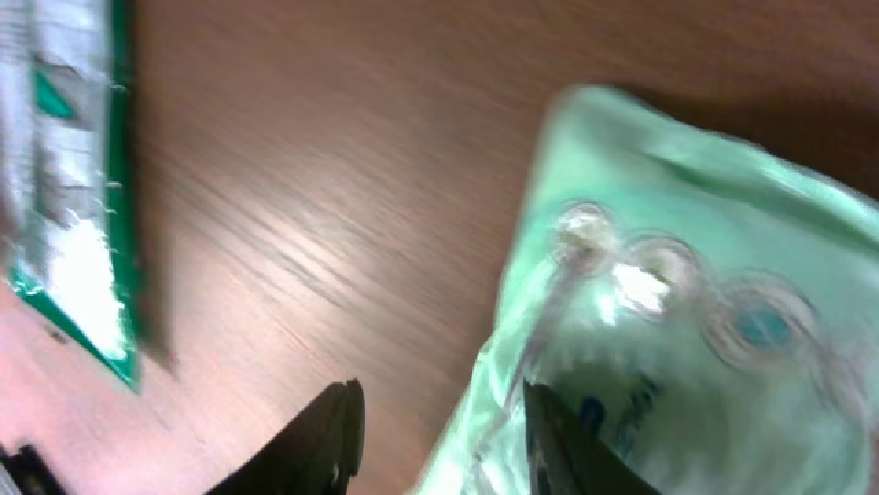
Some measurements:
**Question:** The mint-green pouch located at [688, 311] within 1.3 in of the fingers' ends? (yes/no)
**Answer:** no

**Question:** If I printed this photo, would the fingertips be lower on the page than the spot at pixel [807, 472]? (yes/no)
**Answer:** no

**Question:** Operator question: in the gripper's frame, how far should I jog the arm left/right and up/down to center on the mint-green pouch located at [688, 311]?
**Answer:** right 2.1 in; up 0.8 in

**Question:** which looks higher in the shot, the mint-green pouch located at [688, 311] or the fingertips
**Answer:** the mint-green pouch located at [688, 311]

